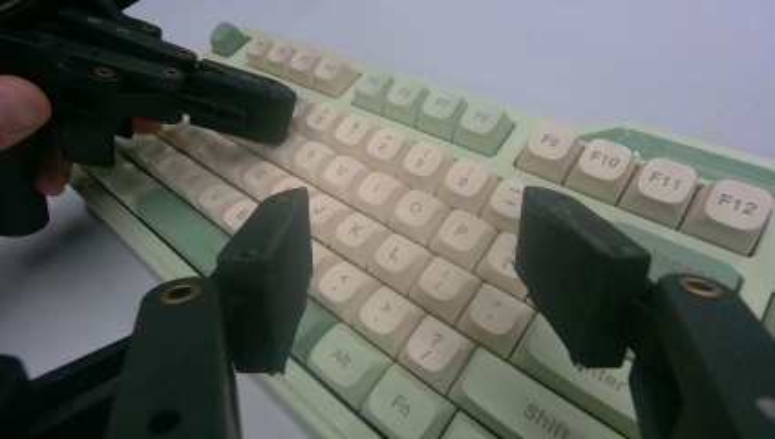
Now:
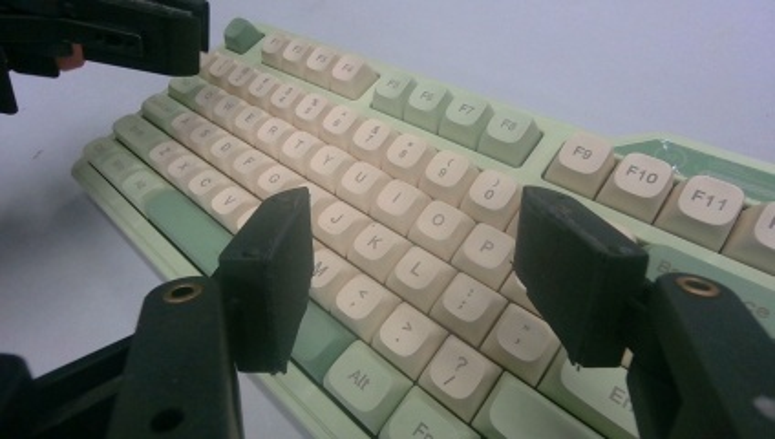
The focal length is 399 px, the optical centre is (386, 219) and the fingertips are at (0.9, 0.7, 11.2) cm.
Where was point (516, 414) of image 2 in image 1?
[489, 384]
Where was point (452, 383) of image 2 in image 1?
[428, 357]
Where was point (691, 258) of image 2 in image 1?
[652, 235]
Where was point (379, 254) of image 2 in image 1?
[360, 241]
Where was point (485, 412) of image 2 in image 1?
[459, 384]
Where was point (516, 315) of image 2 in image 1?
[489, 293]
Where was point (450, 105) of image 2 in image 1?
[426, 100]
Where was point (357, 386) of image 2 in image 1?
[339, 364]
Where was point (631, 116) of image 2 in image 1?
[601, 108]
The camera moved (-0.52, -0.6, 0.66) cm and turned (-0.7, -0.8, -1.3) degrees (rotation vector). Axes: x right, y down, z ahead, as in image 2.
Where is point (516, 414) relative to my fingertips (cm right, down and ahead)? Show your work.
Same point in image 1: (489, 384)
Lens distortion: small
With the camera's turn undone = (489, 384) rotated by (0.7, 0.8, 1.3) degrees = (491, 381)
Disparity in y = 381 - 414 = -33 px
Pixels from centre = 381 - 219 = 162 px
Depth = (focal length * move down - pixels from centre * move ahead) / disparity = (399 * (-0.6) - 162 * 0.66) / (-33) = (-239.4 - 106.92) / (-33) = -346.32 / (-33) = 10.5 cm
Right of the camera = (x - centre x) * depth / focal length = (516 - 386) * 10.5 / 399 = 3.4 cm
Down from the camera = (y - centre y) * depth / focal length = (414 - 219) * 10.5 / 399 = 5.1 cm
From the fingertips = (right, down, depth) - fingertips = (3.4, 5.1, 10.5) - (0.9, 0.7, 11.2) = (2.5, 4.4, -0.7) cm
If I closed now, would that point be between the fingertips? no
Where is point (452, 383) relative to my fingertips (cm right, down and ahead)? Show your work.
Same point in image 1: (428, 357)
Lens distortion: small
With the camera's turn undone = (428, 357) rotated by (0.7, 0.8, 1.3) degrees = (430, 353)
Disparity in y = 353 - 383 = -30 px
Pixels from centre = 353 - 219 = 134 px
Depth = (focal length * move down - pixels from centre * move ahead) / disparity = (399 * (-0.6) - 134 * 0.66) / (-30) = (-239.4 - 88.44) / (-30) = -327.84 / (-30) = 10.9 cm
Right of the camera = (x - centre x) * depth / focal length = (452 - 386) * 10.9 / 399 = 1.8 cm
Down from the camera = (y - centre y) * depth / focal length = (383 - 219) * 10.9 / 399 = 4.5 cm
From the fingertips = (right, down, depth) - fingertips = (1.8, 4.5, 10.9) - (0.9, 0.7, 11.2) = (0.9, 3.8, -0.3) cm
If I closed now, would that point be between the fingertips? no
